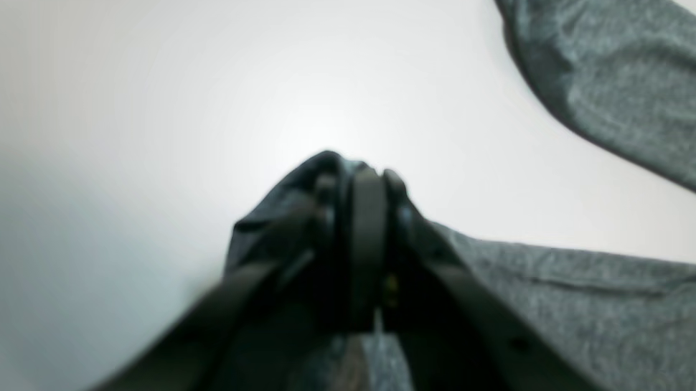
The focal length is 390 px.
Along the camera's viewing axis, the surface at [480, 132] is two hundred seventeen millimetres out.
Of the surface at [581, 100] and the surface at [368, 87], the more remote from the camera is the surface at [581, 100].
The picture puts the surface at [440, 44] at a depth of two hundred twenty-four millimetres.
